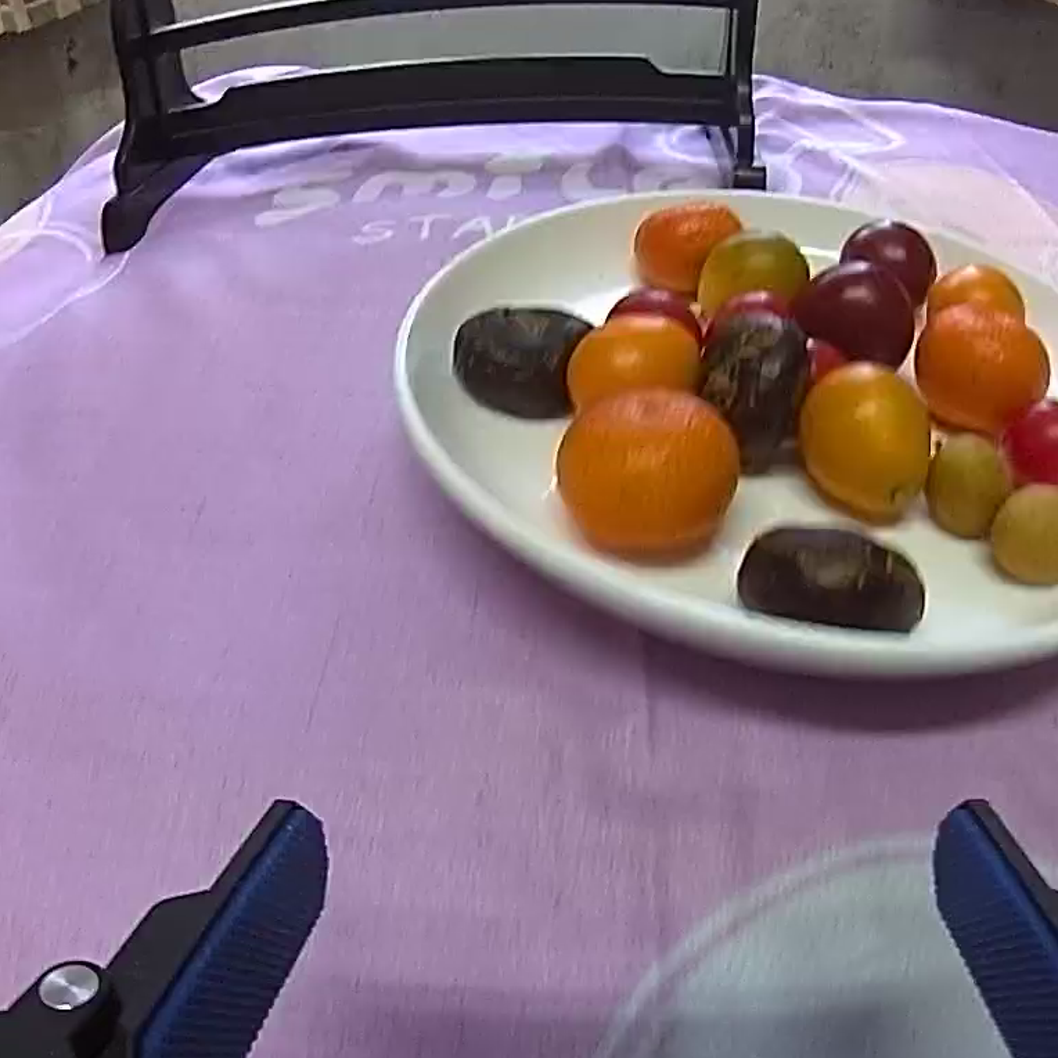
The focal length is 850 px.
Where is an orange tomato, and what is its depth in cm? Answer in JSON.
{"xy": [628, 353], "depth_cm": 22.8}
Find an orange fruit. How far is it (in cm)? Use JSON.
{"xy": [651, 460], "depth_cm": 19.8}
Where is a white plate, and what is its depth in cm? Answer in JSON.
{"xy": [528, 266], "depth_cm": 29.7}
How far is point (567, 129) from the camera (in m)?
0.45
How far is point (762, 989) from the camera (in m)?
0.15
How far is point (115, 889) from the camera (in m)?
0.15
